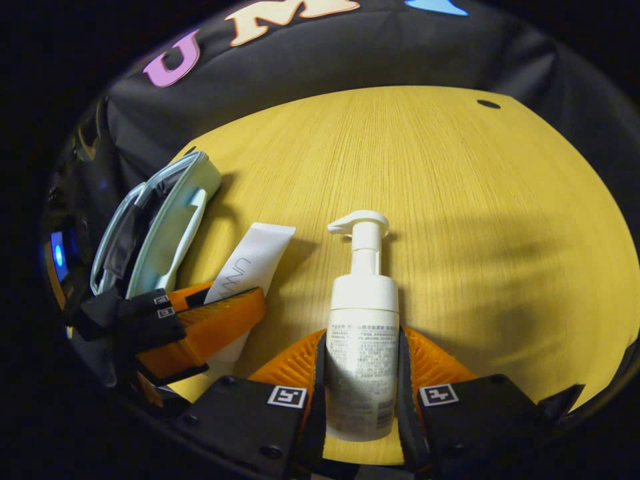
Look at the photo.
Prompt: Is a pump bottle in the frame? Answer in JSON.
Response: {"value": true}

